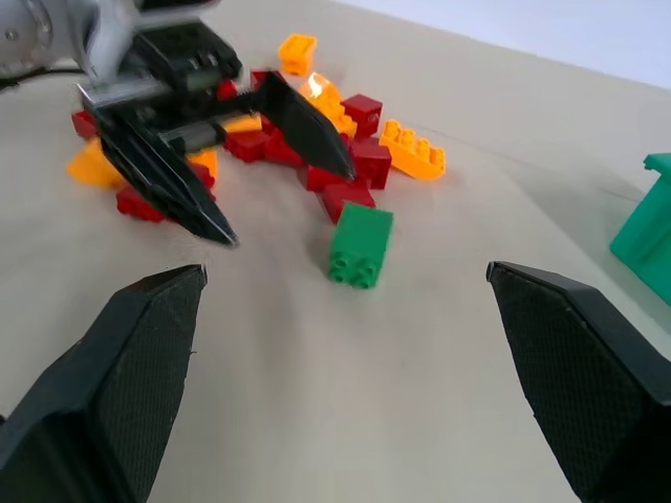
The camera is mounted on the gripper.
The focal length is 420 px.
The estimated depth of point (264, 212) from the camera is 29.6 cm.
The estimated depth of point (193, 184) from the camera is 16.9 cm.
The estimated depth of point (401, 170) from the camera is 35.1 cm.
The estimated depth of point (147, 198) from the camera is 18.0 cm.
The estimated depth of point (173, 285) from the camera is 8.4 cm.
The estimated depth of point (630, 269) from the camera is 30.0 cm.
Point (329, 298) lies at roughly 24.6 cm from the camera.
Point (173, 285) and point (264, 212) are 21.5 cm apart.
